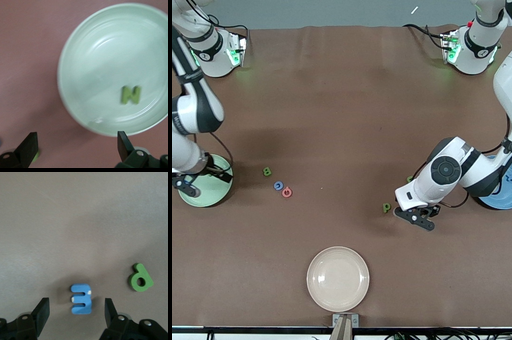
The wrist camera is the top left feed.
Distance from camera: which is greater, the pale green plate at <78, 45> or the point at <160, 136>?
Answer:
the point at <160, 136>
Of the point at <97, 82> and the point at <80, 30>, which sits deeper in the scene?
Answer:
the point at <97, 82>
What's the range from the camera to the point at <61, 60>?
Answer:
approximately 7.4 inches
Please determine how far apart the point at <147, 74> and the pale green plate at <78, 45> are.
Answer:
approximately 4.8 inches
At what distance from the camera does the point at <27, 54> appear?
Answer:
approximately 8.3 inches
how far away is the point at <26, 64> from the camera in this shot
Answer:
approximately 8.4 inches
